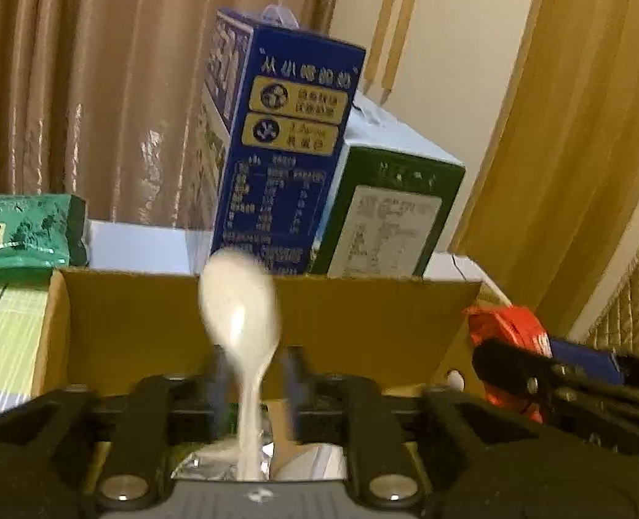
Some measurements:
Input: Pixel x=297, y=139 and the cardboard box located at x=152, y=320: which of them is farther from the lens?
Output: pixel x=297, y=139
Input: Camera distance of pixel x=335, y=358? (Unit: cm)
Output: roughly 35.7 cm
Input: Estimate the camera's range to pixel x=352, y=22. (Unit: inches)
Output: roughly 41.3 in
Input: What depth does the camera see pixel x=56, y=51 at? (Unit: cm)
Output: roughly 97.8 cm
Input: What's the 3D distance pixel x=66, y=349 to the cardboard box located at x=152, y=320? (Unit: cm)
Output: roughly 6.0 cm
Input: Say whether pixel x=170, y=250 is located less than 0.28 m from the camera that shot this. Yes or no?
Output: no
